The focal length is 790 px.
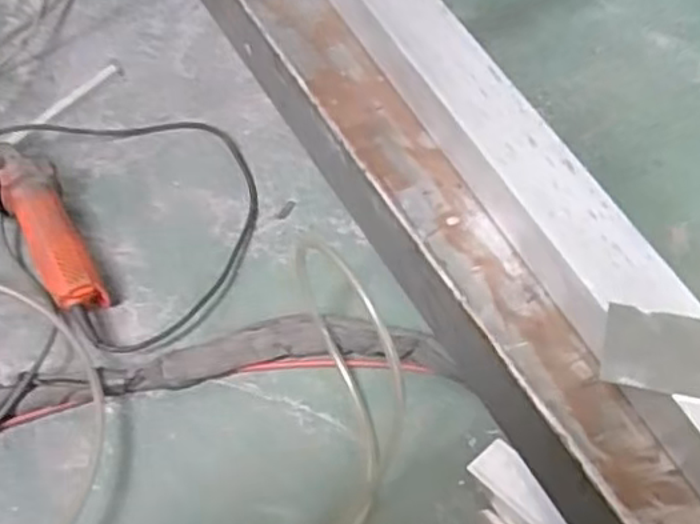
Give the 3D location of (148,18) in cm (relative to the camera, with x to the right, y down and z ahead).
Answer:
(-30.3, -36.7, 122.2)

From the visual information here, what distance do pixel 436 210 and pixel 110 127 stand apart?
0.701m

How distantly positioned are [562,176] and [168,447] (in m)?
0.569

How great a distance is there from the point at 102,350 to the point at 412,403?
1.202ft

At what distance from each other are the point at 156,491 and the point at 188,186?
1.321 feet

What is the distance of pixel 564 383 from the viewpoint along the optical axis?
47.8 cm

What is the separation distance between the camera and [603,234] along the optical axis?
1.555 ft

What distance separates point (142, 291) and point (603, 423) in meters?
0.656

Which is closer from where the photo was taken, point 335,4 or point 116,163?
point 335,4

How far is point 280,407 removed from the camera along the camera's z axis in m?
0.893

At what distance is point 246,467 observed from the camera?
2.812ft

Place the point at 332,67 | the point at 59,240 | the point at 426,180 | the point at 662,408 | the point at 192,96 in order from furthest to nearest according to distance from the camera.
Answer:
the point at 192,96 → the point at 59,240 → the point at 332,67 → the point at 426,180 → the point at 662,408

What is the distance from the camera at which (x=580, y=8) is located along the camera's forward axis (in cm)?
113.0

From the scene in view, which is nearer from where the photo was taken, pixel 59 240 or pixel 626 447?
pixel 626 447

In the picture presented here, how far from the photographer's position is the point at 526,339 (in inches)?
19.53

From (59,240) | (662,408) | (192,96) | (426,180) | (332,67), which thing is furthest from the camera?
(192,96)

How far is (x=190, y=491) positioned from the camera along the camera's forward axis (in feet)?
2.777

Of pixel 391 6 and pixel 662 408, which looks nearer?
pixel 662 408

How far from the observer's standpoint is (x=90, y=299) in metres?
0.953

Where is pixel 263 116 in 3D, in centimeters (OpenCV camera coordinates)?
(-11.6, -19.5, 108.1)

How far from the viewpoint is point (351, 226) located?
0.987 metres

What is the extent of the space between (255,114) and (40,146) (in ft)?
0.966

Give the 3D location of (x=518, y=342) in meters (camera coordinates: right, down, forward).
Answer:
(0.106, 0.051, 0.494)
